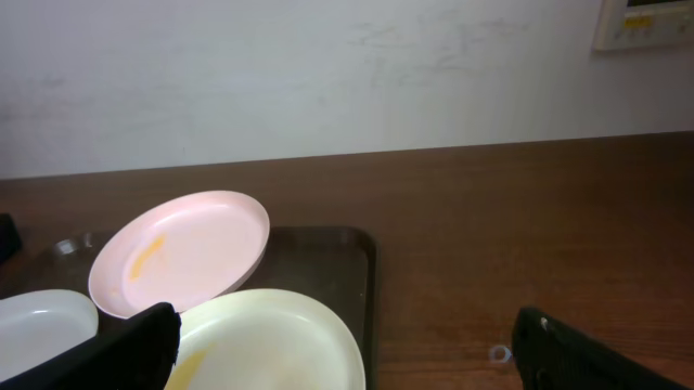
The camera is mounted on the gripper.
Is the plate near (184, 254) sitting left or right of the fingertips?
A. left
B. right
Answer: A
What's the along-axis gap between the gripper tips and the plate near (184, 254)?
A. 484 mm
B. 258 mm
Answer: B
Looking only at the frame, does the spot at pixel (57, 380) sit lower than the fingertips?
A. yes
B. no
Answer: A
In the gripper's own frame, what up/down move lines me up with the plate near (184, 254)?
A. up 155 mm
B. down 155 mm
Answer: B
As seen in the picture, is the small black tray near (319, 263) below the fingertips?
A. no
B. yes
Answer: A
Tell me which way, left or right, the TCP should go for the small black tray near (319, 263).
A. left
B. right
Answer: A
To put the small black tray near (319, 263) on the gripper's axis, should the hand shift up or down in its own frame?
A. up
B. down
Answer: B
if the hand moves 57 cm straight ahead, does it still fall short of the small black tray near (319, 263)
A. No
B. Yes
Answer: A
